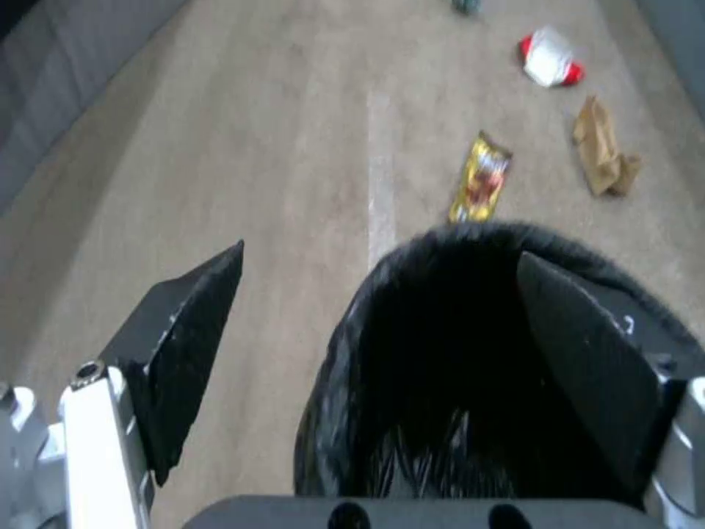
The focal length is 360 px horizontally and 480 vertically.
Prompt: The surface at [302, 180] is how far from the camera?
Response: 64.6 cm

Prompt: How far off is the gold-brown wrapper at [481, 178] from whoever took this picture?
Response: 67.2 cm

Prompt: Let me check the distance from the surface at [263, 137] to the surface at [198, 214].
Response: 17.4 cm

Prompt: Roughly how far is the surface at [28, 159] from the gold-brown wrapper at [481, 178] in the actual scene?
Response: 78.0 cm

Prompt: Give the depth of the surface at [500, 126] relative to the camera.
Response: 75.6 cm

Prompt: Let me know the depth of the surface at [263, 137].
Response: 68.5 cm

